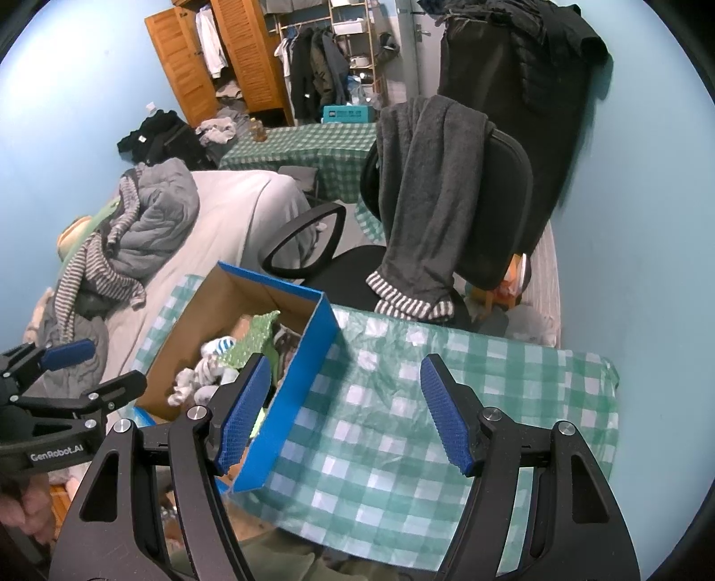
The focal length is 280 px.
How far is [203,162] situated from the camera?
1.79 m

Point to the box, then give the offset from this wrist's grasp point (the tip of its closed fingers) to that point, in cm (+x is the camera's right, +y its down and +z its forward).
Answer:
(309,353), offset (-5.2, 5.3, 24.7)

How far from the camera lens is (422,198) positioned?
611 mm

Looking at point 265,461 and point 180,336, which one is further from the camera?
point 180,336

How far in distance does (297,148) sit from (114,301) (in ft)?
4.51

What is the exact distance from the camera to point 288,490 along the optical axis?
334 mm

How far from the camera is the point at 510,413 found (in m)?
0.34

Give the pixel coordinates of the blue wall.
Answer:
(648, 224)

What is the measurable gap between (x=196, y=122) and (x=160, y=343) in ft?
7.88

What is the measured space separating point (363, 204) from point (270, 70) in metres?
1.46

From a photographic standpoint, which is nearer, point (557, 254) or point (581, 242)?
point (581, 242)

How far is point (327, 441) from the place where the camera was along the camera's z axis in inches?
14.64

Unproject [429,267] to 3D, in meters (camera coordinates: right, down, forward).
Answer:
(0.217, -0.058, 0.695)

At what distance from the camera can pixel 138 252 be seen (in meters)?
0.95

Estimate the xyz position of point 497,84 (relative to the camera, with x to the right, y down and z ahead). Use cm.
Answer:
(46.5, -62.9, 57.4)

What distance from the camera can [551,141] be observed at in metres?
0.63

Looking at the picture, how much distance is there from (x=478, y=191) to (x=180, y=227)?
116.2cm

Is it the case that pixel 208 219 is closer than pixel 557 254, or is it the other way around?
pixel 557 254

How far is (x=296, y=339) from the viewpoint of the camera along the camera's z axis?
41.6 cm
